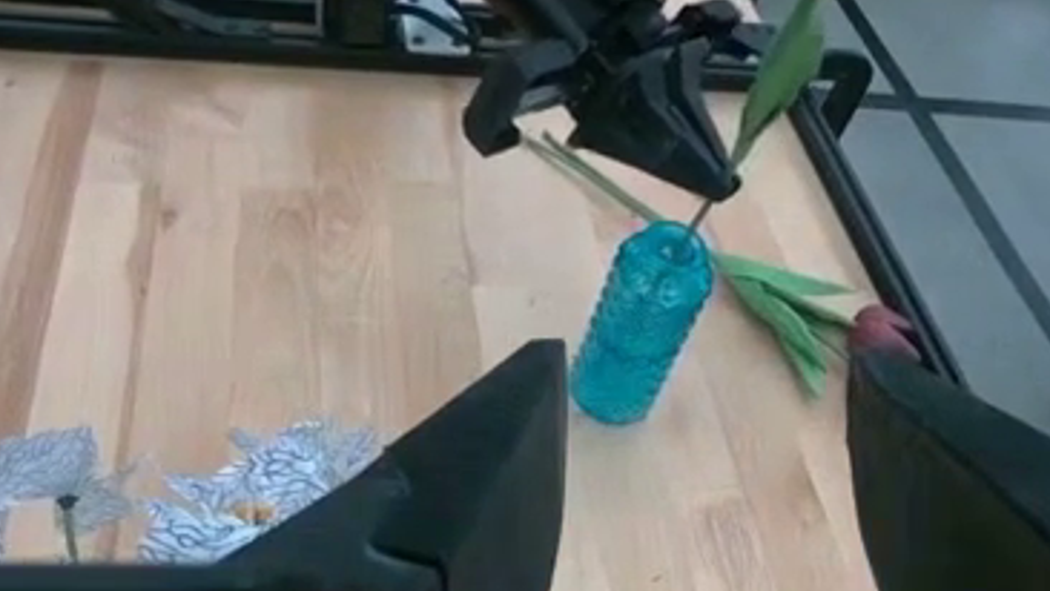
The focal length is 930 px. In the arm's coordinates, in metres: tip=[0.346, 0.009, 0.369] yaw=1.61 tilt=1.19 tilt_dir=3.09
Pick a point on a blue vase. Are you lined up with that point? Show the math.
Blue vase: at (638, 317)
Where the gripper would land if lowered straight down: below the picture
Error right in the picture: about 0.055 m
Error up in the picture: about 0.253 m
Picture right, in the arm's axes = (cos(yaw), sin(yaw)) = (cos(1.61), sin(1.61)) = (-0.039, 0.999)
Picture up, in the arm's axes = (-sin(yaw), cos(yaw)) = (-0.999, -0.039)
Move = error right * picture right + error up * picture up = 0.055 * (-0.039, 0.999) + 0.253 * (-0.999, -0.039) = (-0.255, 0.045) m
New position = tip + move = (0.346, 0.009) + (-0.255, 0.045) = (0.091, 0.054) m
Distance to move = sqrt((-0.255)^2 + 0.045^2) = 0.259 m
Lined up (within 0.02 m)? 0.259 >= 0.02, so no
